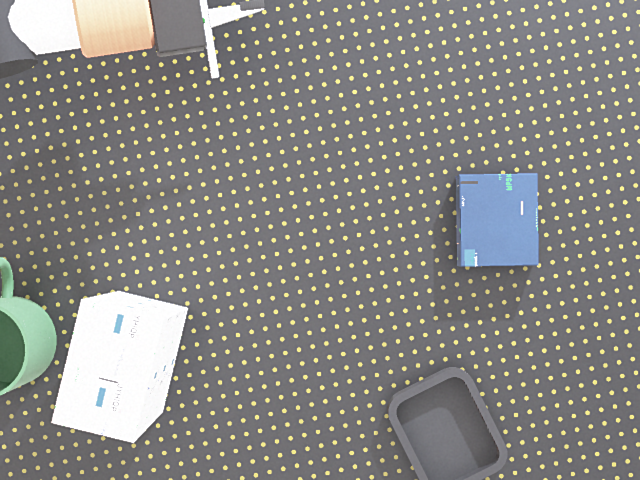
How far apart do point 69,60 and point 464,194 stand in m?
0.382

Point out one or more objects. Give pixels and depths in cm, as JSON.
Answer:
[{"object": "tray", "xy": [447, 428], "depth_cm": 113.8}]

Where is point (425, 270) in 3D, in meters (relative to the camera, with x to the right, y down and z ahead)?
(0.097, 0.028, 1.142)

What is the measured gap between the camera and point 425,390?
1.139 m

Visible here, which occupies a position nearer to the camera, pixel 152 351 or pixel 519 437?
pixel 152 351

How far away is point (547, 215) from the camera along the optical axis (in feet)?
3.748

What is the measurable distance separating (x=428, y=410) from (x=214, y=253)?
0.244 metres

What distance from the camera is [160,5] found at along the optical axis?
3.295ft

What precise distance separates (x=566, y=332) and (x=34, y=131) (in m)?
0.524

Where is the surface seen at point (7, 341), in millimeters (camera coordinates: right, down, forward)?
(-287, 93, 1138)

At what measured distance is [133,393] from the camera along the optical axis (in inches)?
37.86

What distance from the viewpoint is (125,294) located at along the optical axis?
3.685 ft

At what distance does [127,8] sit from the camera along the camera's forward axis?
3.249ft

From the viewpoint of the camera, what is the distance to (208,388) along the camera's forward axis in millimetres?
1142

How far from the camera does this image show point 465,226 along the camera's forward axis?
1.112 meters

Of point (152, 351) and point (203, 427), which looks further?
point (203, 427)

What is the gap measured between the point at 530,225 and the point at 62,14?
0.445 m
